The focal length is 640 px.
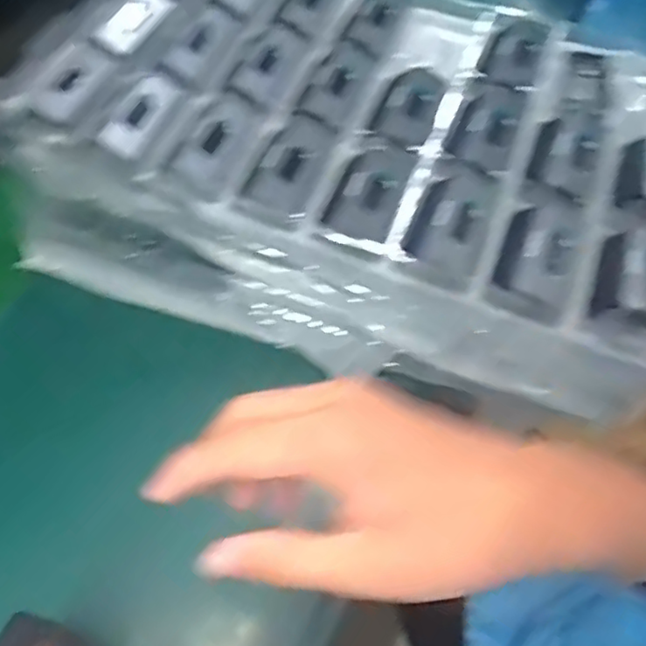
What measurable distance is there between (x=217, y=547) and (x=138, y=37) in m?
0.41

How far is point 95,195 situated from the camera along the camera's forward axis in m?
0.47

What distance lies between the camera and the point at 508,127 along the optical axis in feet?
1.55

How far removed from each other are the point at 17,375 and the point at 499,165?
1.381 ft

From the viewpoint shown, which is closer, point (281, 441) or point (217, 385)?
point (281, 441)

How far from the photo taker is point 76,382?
0.54m

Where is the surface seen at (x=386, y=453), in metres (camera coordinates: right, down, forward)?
(0.025, 0.051, 0.253)

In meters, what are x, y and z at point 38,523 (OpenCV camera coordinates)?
(-0.238, 0.167, 0.522)

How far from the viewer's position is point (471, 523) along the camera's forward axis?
0.25 metres

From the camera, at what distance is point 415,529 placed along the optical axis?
249mm

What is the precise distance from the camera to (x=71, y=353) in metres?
0.54

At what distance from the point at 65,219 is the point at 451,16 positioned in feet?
1.22

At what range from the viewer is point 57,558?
520mm

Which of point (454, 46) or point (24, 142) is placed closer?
point (24, 142)

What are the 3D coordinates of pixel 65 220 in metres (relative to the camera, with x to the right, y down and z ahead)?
(-0.213, -0.085, 0.514)

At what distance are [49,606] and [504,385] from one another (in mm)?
396

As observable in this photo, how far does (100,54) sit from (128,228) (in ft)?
0.45

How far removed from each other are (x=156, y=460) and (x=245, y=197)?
0.26 metres

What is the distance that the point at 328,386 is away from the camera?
276mm

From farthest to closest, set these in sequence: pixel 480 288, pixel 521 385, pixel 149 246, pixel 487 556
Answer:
pixel 149 246, pixel 521 385, pixel 480 288, pixel 487 556

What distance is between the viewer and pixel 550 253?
410mm

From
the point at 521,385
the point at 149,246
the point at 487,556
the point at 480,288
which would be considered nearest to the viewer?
the point at 487,556

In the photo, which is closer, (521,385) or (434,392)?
(521,385)
